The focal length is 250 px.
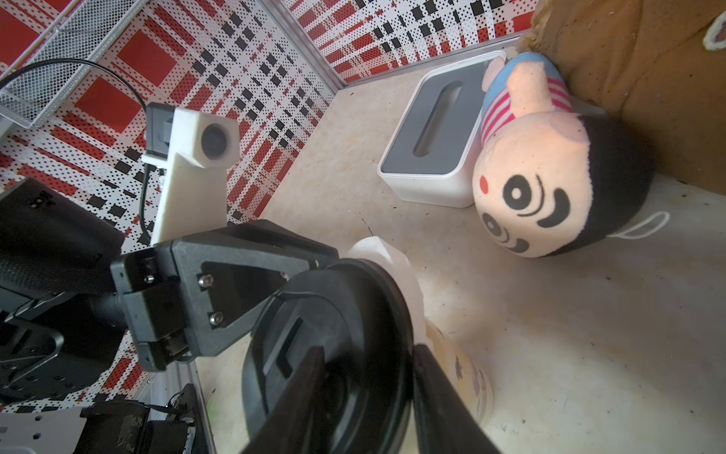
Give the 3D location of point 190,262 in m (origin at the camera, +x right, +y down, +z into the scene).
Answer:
(-0.093, 0.019, 0.135)

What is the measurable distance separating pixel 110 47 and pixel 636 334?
82.8 centimetres

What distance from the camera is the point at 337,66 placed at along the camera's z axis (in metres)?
0.718

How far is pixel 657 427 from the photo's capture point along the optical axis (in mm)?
153

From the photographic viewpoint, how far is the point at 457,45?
50.8 centimetres

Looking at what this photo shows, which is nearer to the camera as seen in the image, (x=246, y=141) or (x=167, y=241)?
(x=167, y=241)

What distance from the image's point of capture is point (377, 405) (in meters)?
0.080

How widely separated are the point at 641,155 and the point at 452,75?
0.752ft

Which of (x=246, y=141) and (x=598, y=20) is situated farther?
(x=246, y=141)

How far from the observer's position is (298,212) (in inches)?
20.29

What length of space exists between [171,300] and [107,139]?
584 millimetres

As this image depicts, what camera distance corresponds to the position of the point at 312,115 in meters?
0.773

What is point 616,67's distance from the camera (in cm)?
18.3

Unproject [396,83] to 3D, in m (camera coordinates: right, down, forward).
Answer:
(0.063, -0.267, 0.521)

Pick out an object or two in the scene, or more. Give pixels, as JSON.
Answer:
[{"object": "leak-proof paper", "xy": [379, 251]}]

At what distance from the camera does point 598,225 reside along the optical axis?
0.169 m

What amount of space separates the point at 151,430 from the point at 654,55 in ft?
2.099

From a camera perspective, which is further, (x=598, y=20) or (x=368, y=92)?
(x=368, y=92)
